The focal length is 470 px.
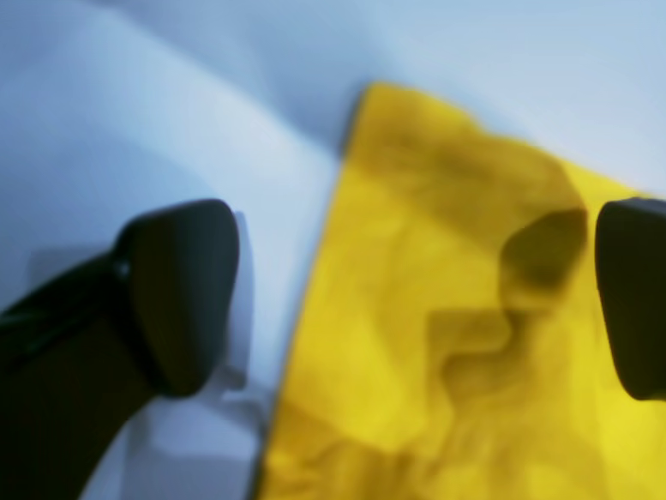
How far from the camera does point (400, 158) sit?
0.387ft

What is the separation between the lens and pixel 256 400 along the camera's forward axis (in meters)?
0.124

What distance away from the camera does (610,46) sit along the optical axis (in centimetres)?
11.8

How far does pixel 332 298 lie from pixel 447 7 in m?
0.085

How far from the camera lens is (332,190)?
12.2cm

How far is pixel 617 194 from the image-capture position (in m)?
0.112

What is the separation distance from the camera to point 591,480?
11.3 cm

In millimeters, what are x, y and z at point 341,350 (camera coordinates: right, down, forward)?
(3, 25, 121)

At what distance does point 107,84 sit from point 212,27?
1.17 inches

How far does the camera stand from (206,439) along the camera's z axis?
126 mm

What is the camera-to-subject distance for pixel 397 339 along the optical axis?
0.392 feet

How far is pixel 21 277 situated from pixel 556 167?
13.5 cm

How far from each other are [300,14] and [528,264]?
9.0 centimetres

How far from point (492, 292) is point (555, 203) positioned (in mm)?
29

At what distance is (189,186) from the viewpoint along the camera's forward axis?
12.5cm

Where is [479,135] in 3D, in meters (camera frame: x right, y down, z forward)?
(0.038, -0.030, 0.115)

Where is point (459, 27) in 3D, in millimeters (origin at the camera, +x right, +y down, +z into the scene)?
(35, -62, 123)

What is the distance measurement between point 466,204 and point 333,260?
3.7 centimetres
